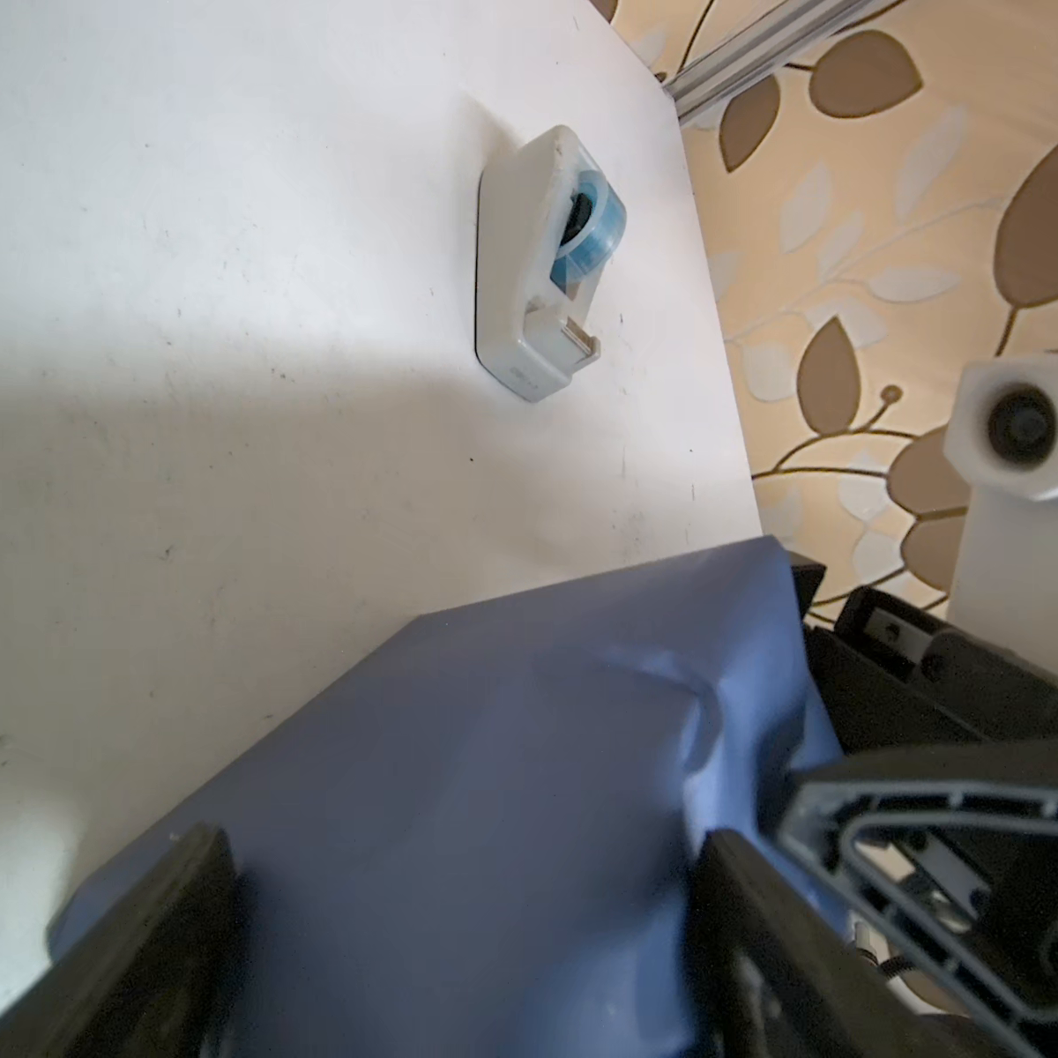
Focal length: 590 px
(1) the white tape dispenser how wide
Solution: 6.1 cm
